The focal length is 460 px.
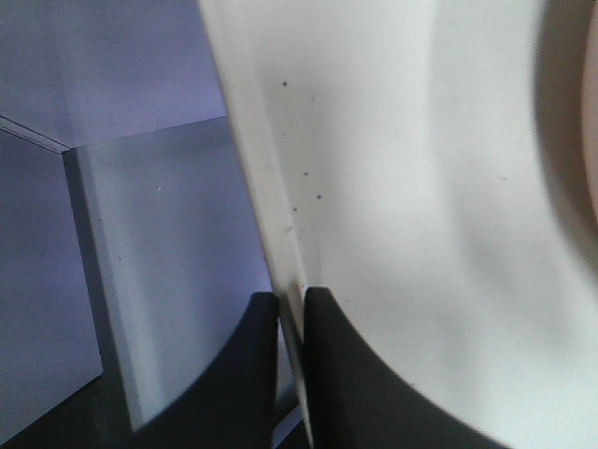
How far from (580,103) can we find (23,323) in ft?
2.49

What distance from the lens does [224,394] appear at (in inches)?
2.80

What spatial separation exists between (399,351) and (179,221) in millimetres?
942

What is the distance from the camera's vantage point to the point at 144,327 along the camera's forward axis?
102.9 cm

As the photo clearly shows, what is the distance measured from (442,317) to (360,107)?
0.06 m

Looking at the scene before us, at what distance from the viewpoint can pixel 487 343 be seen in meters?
0.13

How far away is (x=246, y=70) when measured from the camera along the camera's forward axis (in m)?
0.13

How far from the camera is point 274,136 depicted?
0.430 ft

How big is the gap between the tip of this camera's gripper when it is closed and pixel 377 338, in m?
0.03

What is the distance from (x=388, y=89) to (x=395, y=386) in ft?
0.26

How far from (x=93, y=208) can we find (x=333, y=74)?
100.7cm

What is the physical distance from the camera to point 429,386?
135 mm

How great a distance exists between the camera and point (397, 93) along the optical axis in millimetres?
127

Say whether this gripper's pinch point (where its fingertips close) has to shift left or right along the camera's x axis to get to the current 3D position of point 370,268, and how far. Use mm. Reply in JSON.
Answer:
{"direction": "right", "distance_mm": 22}

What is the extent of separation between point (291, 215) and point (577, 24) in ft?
0.32

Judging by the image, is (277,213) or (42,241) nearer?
(277,213)

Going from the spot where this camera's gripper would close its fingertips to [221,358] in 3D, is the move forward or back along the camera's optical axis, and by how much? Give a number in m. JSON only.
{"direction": "back", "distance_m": 0.037}

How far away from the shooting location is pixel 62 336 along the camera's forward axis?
31.12 inches

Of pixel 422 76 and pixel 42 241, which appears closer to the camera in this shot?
pixel 422 76

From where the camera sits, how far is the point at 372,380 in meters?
0.08

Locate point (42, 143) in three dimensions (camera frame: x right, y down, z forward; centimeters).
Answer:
(-46.1, -11.3, 87.1)

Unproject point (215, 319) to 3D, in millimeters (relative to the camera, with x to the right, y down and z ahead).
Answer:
(-164, 258, 1035)

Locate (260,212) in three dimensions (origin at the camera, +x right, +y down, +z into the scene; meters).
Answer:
(-0.008, 0.002, 0.130)

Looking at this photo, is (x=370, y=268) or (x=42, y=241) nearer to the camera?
(x=370, y=268)

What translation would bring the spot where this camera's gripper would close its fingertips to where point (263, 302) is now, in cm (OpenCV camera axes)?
(-0.6, -0.8, -1.5)
